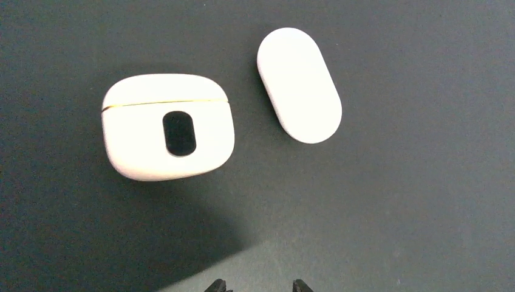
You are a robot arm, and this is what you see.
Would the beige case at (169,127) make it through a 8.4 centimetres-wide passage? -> yes
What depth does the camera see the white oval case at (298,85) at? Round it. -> around 14 centimetres
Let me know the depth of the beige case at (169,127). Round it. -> around 10 centimetres
